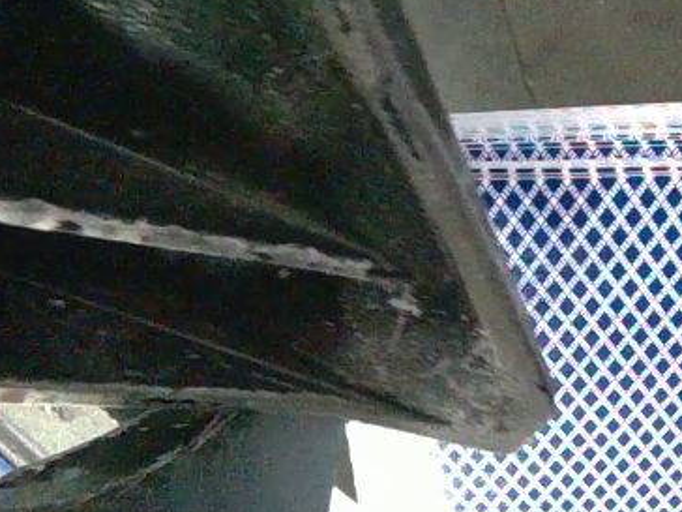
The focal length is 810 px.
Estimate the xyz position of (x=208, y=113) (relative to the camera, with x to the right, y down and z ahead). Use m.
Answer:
(-0.012, -0.013, 0.078)

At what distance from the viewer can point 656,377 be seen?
125 millimetres

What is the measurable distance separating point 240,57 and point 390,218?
0.071 feet

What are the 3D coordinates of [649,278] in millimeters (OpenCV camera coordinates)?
(47, 4, 117)

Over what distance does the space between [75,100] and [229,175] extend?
0.01m

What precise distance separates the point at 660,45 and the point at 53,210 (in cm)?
17.2

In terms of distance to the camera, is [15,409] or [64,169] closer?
[64,169]

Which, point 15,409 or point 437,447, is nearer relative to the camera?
point 437,447

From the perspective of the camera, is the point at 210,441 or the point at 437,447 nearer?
the point at 210,441

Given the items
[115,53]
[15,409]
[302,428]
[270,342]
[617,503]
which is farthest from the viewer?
[15,409]

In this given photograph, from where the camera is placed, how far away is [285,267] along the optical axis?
89mm

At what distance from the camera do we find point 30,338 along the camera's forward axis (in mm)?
90

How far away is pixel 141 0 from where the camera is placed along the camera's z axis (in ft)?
0.23

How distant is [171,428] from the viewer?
96 millimetres

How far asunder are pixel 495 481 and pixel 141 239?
0.288ft

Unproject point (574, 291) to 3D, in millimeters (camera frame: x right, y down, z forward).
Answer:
(36, 6, 120)

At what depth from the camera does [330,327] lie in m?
0.10

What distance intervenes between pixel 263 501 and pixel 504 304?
38 millimetres

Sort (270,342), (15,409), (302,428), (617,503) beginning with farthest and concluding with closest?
1. (15,409)
2. (617,503)
3. (302,428)
4. (270,342)

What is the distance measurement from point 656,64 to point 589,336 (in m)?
0.11

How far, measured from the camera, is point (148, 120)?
0.08 m

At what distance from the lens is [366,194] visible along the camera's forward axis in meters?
0.08

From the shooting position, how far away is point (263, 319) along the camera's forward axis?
3.75 inches
